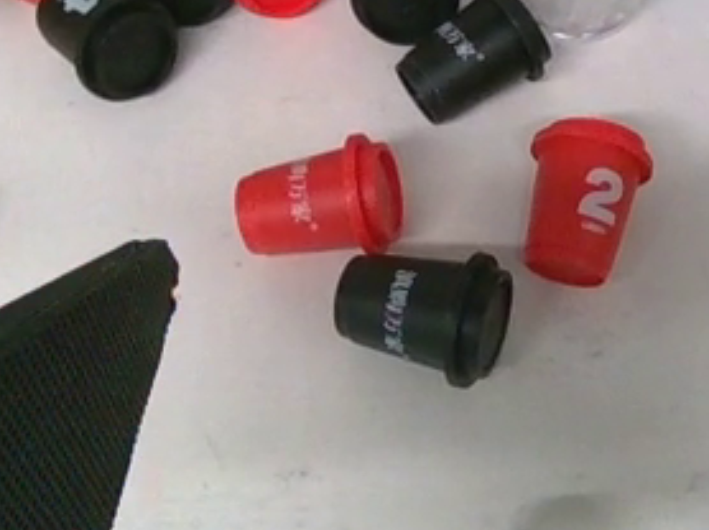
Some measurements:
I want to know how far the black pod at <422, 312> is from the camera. 10.4 inches
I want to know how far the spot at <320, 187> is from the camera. 11.2 inches
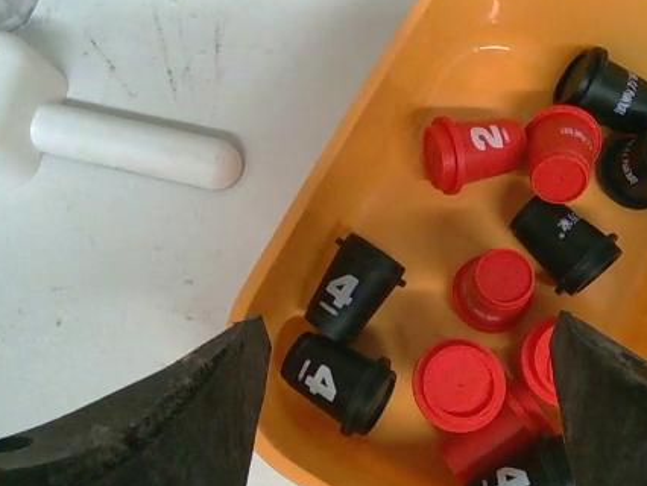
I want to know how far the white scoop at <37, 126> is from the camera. 11.7 inches
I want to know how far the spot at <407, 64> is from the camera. 10.1 inches
